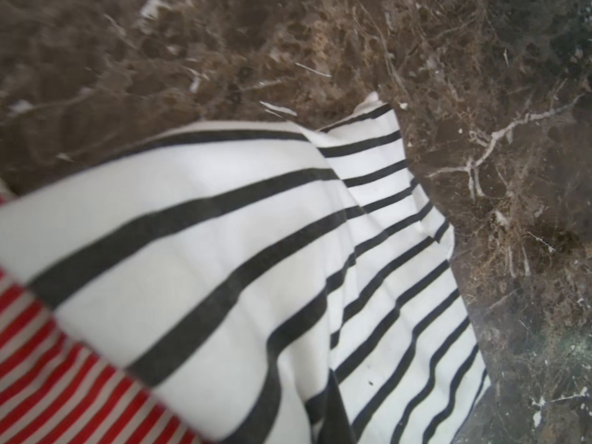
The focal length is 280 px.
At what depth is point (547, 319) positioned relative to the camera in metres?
0.230

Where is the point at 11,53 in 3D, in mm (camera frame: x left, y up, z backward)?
(161, 89, -164)

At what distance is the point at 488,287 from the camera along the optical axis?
0.220m

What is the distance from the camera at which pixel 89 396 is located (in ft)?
0.412

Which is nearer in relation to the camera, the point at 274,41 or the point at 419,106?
the point at 274,41

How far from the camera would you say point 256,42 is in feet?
0.669

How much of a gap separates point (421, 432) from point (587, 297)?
21.3cm

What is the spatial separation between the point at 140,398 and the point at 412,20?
0.317 m

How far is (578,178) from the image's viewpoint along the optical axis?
267 mm

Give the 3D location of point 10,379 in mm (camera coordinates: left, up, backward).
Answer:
(121, -62, -121)

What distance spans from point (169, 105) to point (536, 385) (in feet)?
1.092

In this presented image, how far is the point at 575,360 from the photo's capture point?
23.0 centimetres

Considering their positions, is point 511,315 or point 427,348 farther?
point 511,315

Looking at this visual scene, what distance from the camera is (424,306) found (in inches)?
6.96

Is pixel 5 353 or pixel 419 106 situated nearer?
pixel 5 353

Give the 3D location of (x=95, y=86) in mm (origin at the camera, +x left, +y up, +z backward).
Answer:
(120, 75, -173)

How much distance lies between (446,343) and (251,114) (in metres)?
0.192

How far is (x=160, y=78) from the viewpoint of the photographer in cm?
18.3

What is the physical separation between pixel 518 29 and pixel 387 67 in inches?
6.68

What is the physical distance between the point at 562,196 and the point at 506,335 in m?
0.141

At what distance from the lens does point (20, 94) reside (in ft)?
0.532

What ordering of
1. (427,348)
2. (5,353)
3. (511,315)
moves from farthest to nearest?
(511,315)
(427,348)
(5,353)

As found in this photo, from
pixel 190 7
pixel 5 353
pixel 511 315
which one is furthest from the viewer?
pixel 511 315
